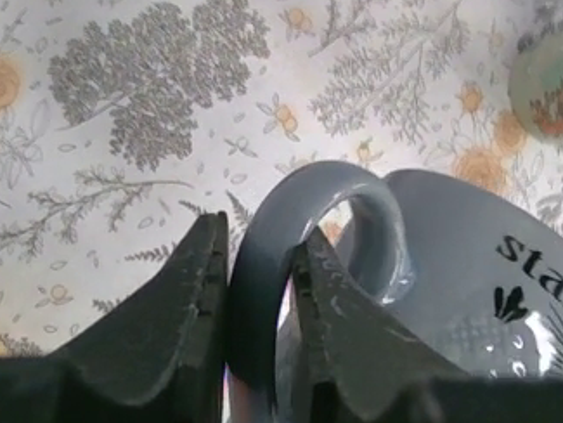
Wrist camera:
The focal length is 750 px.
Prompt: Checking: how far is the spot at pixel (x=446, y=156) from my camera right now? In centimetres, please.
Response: 48.9 centimetres

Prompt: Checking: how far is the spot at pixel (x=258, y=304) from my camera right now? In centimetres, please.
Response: 12.6 centimetres

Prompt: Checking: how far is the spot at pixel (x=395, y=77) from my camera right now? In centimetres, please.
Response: 47.6 centimetres

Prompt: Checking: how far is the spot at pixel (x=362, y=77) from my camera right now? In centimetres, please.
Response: 46.7 centimetres

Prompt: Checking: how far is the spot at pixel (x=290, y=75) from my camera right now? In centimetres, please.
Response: 44.8 centimetres

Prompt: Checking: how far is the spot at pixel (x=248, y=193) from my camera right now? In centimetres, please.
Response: 43.8 centimetres

